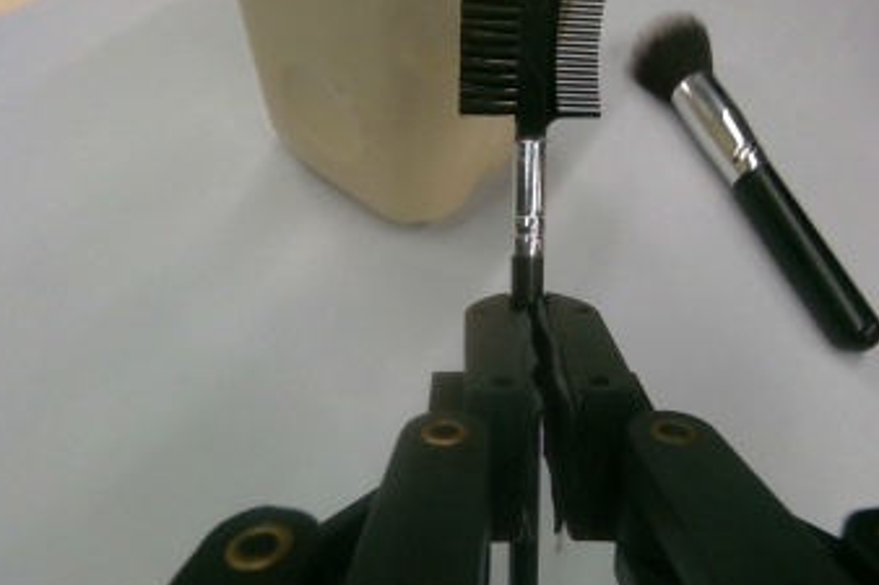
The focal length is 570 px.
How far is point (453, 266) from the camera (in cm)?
20.2
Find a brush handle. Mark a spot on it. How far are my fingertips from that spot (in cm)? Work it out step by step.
Where the fingertips would meet: pixel (522, 345), depth ≈ 11.4 cm
Brush handle: pixel (828, 289), depth ≈ 20.4 cm
Forward = object depth − fingertip depth = 20.4 − 11.4 = 9.0 cm
Right of the fingertips ≈ 11.9 cm
Down from the fingertips ≈ -1.4 cm
Total distance = √(forward² + right² + down²) = √(9.0² + 11.9² + (-1.4)²) = 15.0 cm
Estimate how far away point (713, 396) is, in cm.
19.3
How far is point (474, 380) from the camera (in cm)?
7.7
